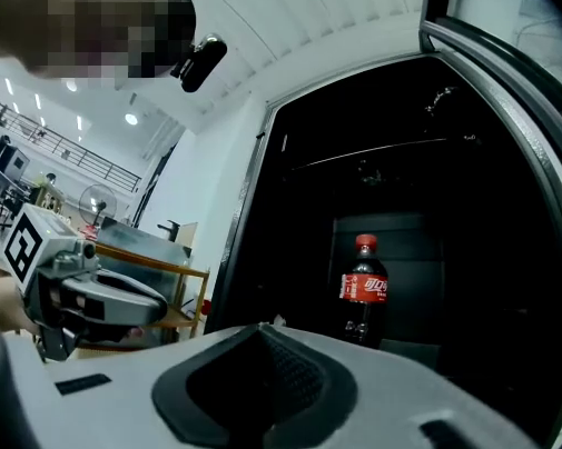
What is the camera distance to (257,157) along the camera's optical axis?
284 mm

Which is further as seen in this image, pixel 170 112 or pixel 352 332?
pixel 170 112

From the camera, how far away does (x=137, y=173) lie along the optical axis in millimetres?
5851

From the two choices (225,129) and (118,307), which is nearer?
(118,307)

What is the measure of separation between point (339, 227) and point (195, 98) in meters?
2.673

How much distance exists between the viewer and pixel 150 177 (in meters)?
5.693

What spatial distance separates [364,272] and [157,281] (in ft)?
3.284

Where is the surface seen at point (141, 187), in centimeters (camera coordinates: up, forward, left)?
(166.5, 538.1, 546.6)

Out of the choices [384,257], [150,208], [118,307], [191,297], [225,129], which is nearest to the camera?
[118,307]

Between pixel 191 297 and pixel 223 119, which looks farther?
pixel 223 119

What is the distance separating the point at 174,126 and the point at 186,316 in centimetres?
629.6

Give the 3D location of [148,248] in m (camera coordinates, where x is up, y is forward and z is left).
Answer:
(-0.105, 0.672, 0.649)

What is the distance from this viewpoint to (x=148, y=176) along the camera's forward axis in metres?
5.607

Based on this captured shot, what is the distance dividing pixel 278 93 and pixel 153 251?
6.308 feet

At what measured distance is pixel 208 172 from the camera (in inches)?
50.68

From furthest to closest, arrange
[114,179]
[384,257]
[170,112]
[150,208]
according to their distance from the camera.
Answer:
[114,179], [150,208], [170,112], [384,257]

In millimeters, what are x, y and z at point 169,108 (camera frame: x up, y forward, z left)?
(1688, 1829, 1469)

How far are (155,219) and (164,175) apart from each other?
1204 mm

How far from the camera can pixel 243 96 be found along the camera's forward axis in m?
1.746

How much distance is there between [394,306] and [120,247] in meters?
1.001

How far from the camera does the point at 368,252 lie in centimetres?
22.6

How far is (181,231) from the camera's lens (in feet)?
3.539

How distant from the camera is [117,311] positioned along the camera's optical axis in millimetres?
92
